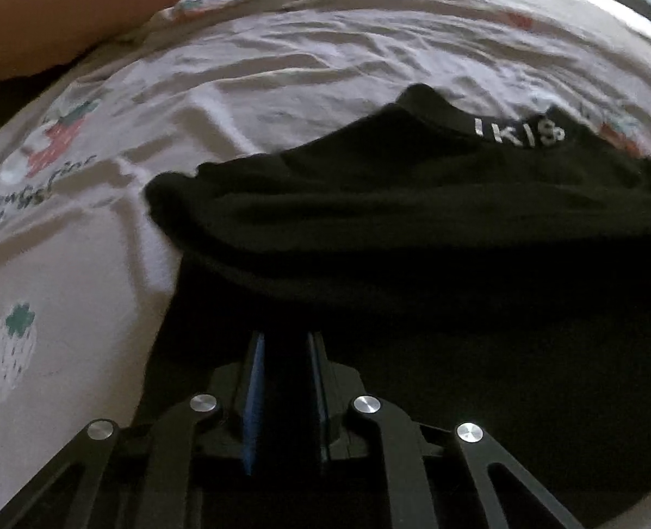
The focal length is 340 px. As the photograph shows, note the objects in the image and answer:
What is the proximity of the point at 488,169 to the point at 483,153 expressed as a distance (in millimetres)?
13

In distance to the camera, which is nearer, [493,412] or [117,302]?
[493,412]

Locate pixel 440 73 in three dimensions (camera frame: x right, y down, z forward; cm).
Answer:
(10.4, -16.2, 24.3)

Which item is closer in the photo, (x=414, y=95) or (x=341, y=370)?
(x=341, y=370)

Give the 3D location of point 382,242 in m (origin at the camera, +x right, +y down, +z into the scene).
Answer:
(0.022, -0.008, 0.130)

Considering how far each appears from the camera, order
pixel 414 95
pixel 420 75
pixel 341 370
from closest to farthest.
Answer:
pixel 341 370 < pixel 414 95 < pixel 420 75

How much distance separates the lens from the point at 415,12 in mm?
313

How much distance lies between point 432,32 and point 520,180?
9.06 inches

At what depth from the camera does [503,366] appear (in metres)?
0.11

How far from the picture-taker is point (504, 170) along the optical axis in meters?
0.18

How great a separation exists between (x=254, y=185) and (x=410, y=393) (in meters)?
0.12

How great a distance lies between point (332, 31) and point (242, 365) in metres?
0.34

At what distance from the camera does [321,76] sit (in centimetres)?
24.6

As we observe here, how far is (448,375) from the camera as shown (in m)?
0.11

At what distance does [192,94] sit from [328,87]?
11.3 cm

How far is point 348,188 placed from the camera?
0.578 feet

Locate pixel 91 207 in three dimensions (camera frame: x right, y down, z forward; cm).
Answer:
(-16.3, -4.0, 19.1)

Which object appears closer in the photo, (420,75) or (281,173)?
(281,173)

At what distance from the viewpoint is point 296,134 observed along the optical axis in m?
0.21

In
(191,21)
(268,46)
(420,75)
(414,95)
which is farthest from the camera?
(191,21)

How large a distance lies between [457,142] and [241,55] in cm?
23.0

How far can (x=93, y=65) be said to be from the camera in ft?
1.05

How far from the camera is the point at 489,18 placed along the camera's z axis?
309 millimetres
